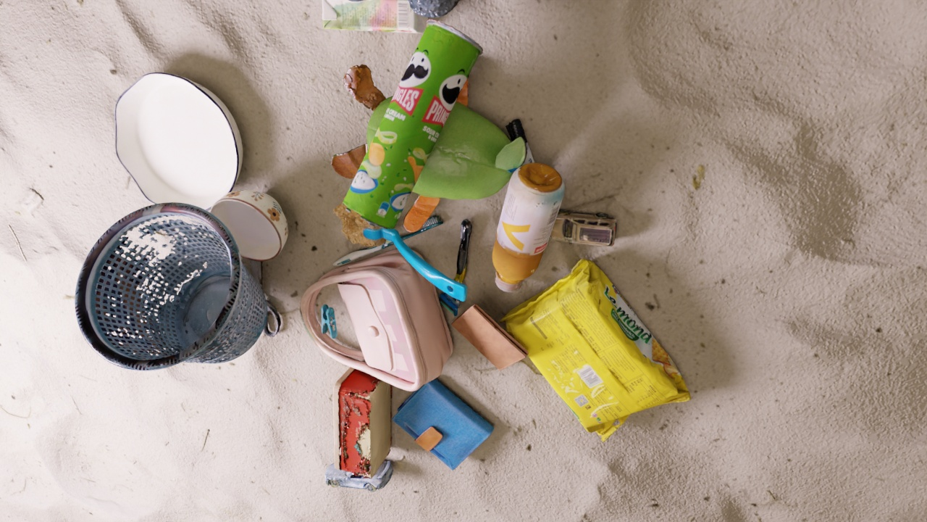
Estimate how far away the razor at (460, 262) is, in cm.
93.8
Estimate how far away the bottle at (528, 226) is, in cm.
85.5
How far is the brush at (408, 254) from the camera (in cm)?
88.0
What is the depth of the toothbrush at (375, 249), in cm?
96.0
